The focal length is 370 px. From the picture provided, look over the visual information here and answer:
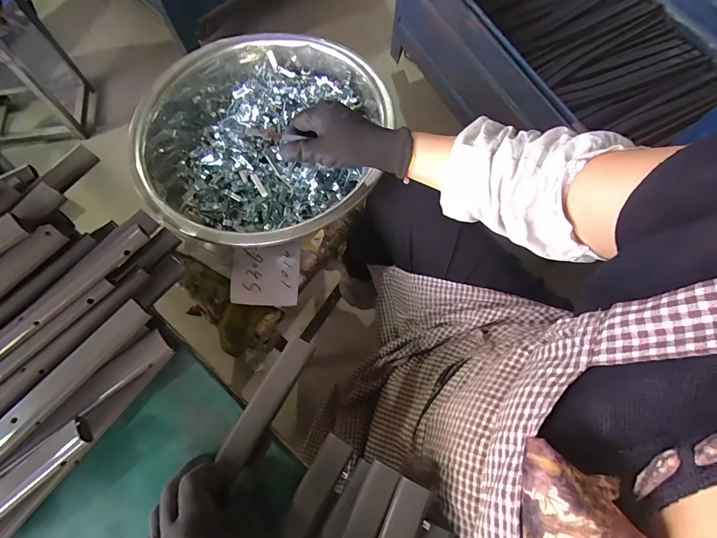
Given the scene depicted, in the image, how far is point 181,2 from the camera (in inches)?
52.03

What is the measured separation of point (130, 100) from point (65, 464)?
154.0 centimetres

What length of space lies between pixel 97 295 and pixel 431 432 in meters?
0.373

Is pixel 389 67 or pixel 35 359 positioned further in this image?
pixel 389 67

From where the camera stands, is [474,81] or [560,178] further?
[474,81]

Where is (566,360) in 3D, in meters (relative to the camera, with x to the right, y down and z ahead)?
(0.123, 0.054, 0.219)

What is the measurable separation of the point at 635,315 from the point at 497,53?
3.413 feet

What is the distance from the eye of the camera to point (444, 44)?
1.077 m

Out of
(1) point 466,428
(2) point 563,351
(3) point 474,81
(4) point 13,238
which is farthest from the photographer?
(3) point 474,81

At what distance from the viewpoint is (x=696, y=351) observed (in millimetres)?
171

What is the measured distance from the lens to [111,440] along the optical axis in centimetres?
37.3

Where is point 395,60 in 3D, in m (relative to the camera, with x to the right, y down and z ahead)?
(0.151, -0.834, 1.480)

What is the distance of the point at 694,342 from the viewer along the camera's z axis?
173 millimetres

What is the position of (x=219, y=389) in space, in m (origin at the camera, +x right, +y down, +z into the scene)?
(-0.146, 0.126, 0.386)

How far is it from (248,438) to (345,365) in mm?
763

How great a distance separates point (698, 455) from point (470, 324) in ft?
1.003

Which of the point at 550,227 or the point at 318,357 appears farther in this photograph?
the point at 318,357

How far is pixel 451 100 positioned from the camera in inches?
46.15

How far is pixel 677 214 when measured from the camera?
0.689 feet

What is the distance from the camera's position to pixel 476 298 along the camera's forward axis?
482 millimetres

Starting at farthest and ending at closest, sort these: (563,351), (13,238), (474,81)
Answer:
(474,81) > (13,238) > (563,351)

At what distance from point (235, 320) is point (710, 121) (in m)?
0.828

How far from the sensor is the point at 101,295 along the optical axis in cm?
37.9
